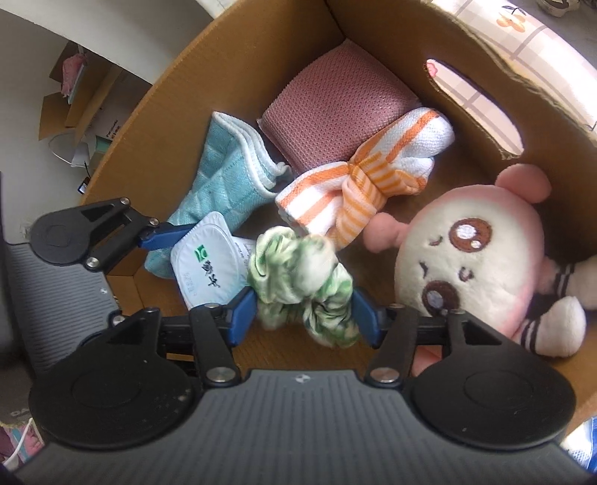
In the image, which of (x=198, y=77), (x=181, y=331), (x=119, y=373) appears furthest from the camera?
(x=198, y=77)

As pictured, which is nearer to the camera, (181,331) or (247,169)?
(181,331)

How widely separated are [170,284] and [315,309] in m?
0.211

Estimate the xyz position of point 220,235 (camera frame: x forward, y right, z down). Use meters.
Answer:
(0.188, -0.057, 0.004)

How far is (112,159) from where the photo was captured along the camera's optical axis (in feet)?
0.550

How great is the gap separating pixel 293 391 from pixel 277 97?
0.219 meters

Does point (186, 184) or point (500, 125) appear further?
point (186, 184)

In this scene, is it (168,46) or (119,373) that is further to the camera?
(168,46)

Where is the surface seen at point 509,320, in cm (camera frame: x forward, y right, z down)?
(9.8, 9.5, 4.2)

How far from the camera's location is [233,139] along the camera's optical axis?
198 mm

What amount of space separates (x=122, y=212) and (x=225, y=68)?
122mm

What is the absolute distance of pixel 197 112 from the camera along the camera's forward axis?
182mm

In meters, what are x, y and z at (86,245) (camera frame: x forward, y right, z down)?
(0.125, -0.124, 0.009)

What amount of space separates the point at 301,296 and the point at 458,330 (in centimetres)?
7.2

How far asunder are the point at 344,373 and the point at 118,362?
0.185 feet

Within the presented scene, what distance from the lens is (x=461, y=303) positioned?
0.363 feet

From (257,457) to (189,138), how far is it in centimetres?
21.1

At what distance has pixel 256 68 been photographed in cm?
18.1

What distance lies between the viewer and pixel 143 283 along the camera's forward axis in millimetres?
298

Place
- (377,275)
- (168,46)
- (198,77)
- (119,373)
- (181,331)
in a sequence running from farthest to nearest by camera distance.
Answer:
(168,46) → (377,275) → (198,77) → (181,331) → (119,373)

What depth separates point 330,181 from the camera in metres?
0.187

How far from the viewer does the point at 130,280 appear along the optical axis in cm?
29.9

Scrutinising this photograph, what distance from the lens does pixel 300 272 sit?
0.123m
